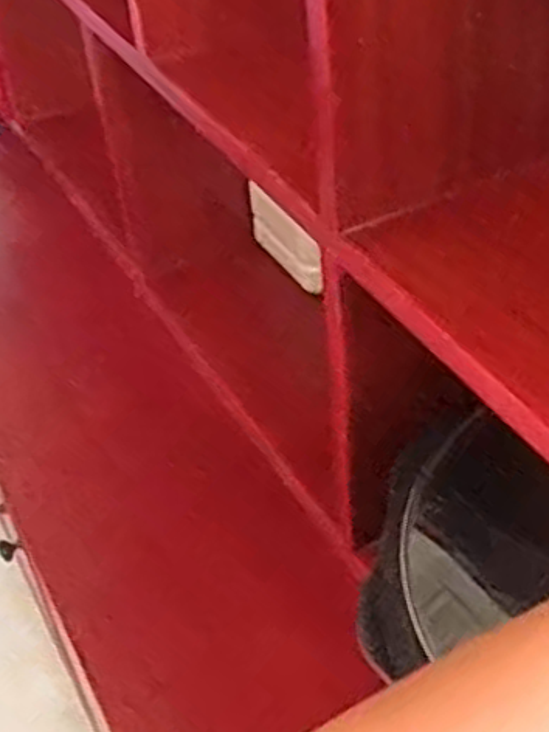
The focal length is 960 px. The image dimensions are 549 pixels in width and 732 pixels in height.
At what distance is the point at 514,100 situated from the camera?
23.45 inches

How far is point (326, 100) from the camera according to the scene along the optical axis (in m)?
0.53

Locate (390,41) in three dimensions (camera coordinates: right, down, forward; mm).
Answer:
(65, -183, 532)

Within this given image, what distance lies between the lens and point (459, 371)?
0.53 meters

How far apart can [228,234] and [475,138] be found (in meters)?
0.54

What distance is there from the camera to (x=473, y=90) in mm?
577

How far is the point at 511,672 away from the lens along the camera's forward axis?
31.4 cm

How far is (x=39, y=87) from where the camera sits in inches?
54.91

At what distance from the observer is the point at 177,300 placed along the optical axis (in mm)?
1128

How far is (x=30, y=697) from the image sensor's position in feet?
5.80

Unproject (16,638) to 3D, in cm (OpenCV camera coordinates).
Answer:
(-43.1, 46.1, 174.6)

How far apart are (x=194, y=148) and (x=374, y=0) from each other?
518 millimetres

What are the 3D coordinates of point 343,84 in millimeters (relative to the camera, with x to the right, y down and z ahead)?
(39, -157, 531)

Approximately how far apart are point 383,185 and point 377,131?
34mm

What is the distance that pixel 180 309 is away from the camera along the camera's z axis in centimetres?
113.3
